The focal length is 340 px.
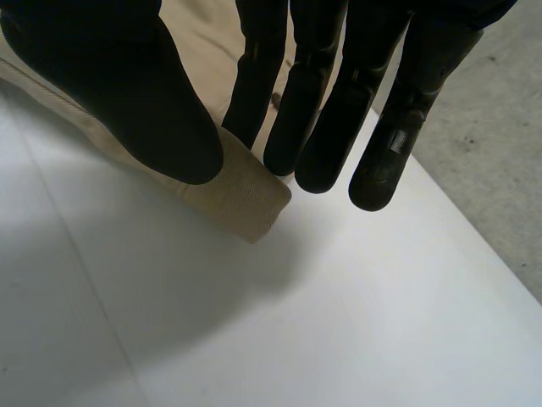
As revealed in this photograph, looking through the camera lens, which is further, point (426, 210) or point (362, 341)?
point (426, 210)

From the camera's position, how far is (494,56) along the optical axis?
47.3 centimetres

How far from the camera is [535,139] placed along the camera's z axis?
0.46m

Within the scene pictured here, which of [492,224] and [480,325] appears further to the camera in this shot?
[492,224]

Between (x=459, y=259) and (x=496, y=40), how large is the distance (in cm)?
33.5

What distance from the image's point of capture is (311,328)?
17.5 centimetres

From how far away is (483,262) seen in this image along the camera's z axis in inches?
16.01

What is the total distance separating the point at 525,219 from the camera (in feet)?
1.56

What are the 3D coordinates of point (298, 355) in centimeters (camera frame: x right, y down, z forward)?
(1.5, 7.6, 16.3)

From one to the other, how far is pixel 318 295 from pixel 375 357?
47mm

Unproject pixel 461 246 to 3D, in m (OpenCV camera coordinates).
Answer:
(0.230, 0.054, 0.393)

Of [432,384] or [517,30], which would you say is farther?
[517,30]

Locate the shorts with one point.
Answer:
(246, 208)

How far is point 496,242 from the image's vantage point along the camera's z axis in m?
0.50

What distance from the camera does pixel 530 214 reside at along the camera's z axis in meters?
0.47

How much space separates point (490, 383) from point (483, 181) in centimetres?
35.7

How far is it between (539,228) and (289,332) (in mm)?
482

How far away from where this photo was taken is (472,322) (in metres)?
0.27
